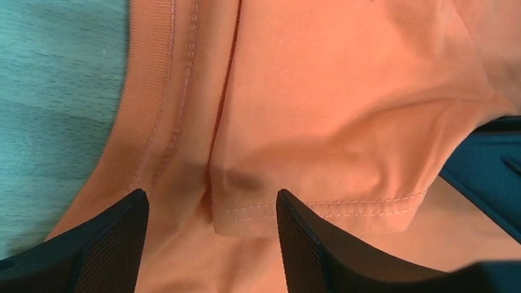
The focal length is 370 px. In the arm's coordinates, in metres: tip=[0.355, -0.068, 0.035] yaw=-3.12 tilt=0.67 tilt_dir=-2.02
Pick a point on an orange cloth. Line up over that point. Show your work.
Orange cloth: at (319, 61)
Spot straight below the gripper: (199, 177)
Error right in the picture ≈ 0.055 m
Error up in the picture ≈ 0.051 m
Picture right, in the arm's axes = (cos(yaw), sin(yaw)) = (cos(-3.12), sin(-3.12)) = (-1.000, -0.022)
Picture up, in the arm's axes = (-sin(yaw), cos(yaw)) = (0.022, -1.000)
Move = error right × picture right + error up × picture up = 0.055 × (-1.000, -0.022) + 0.051 × (0.022, -1.000) = (-0.054, -0.052) m
New position = tip + move = (0.355, -0.068) + (-0.054, -0.052) = (0.301, -0.120) m
Distance to move = √((-0.054)² + (-0.052)²) = 0.075 m
Lined up to begin with (within 0.02 m)? 0.075 ≥ 0.02, so no
